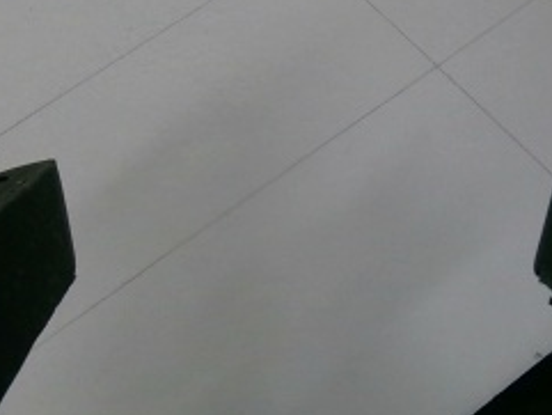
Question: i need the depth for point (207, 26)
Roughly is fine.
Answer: 0.23 m

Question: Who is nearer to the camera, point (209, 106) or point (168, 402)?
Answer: Point (168, 402)

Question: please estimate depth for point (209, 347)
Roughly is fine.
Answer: 0.18 m

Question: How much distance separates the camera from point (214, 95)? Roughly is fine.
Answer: 0.21 m

